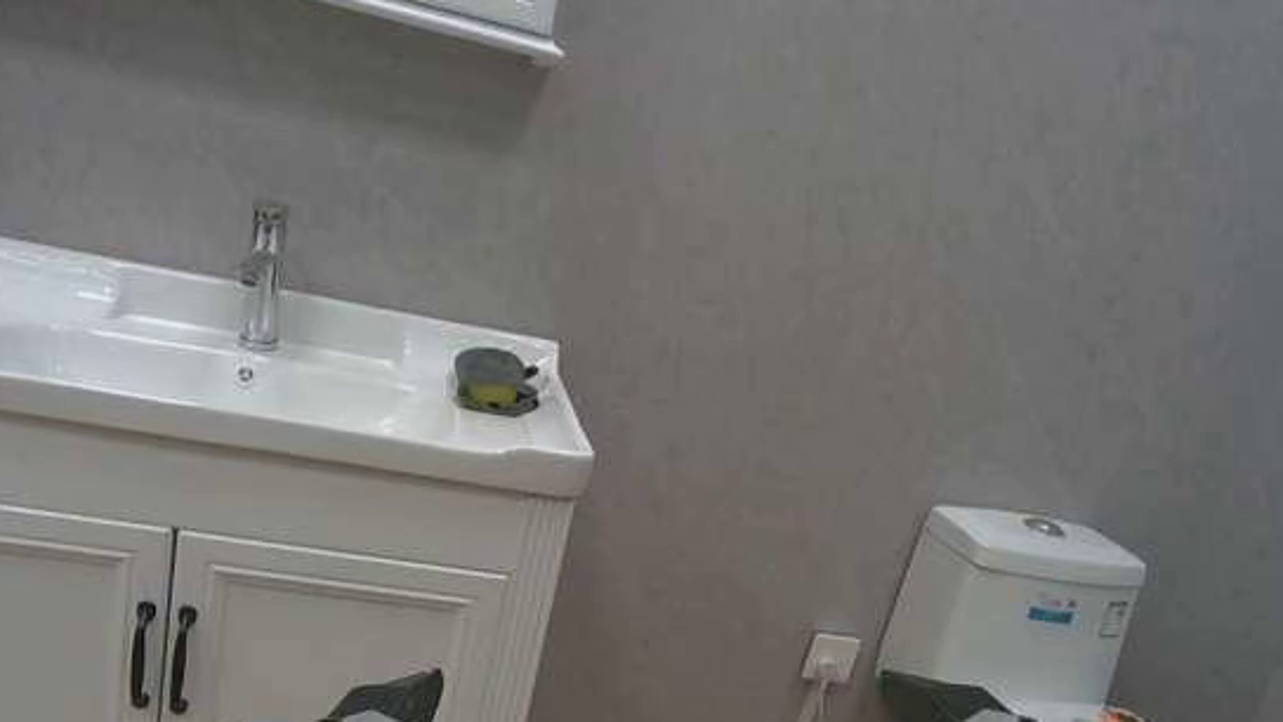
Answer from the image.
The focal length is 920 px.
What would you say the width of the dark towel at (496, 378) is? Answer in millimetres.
95 mm
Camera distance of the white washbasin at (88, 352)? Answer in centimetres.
112.6 cm
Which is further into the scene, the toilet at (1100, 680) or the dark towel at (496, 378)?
The toilet
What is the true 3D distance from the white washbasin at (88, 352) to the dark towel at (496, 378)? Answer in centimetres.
50.1 cm
